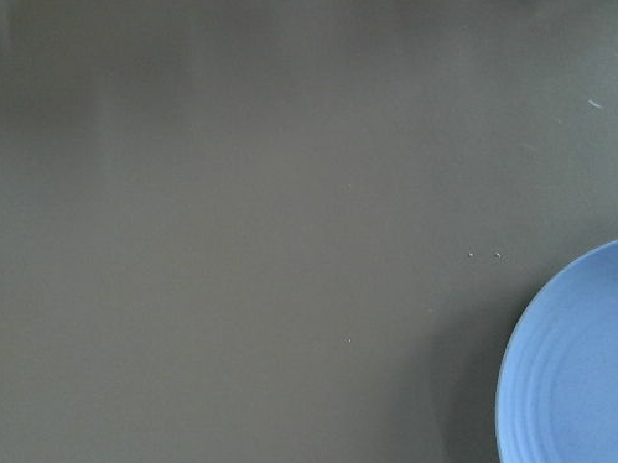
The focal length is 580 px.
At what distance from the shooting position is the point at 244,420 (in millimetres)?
347

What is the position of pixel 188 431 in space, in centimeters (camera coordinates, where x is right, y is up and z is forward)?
(-7.3, -12.1, 34.4)

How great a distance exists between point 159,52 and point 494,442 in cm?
32.7

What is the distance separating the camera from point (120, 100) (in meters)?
0.369

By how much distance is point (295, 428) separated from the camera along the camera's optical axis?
349 mm

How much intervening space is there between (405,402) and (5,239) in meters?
0.268

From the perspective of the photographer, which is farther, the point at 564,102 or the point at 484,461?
the point at 564,102

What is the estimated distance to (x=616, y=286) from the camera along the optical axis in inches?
14.53

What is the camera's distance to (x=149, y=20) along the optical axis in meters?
0.378

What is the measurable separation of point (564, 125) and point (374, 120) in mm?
127

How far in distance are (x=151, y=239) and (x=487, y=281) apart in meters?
0.215

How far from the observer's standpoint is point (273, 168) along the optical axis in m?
0.371

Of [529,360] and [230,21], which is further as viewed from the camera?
[230,21]

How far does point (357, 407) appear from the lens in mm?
353

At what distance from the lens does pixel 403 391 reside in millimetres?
357

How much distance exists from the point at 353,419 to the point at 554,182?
20.1cm

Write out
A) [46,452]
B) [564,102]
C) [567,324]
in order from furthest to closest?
[564,102], [567,324], [46,452]

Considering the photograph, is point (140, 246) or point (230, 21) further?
point (230, 21)

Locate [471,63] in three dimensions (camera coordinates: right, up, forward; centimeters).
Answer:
(10.8, 11.2, 39.1)

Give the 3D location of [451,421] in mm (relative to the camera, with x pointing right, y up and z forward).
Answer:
(88, -118, 357)

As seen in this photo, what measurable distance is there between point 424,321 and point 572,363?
0.097 metres

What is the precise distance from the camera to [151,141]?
1.204 feet

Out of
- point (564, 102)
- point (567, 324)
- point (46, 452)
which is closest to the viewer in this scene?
point (46, 452)
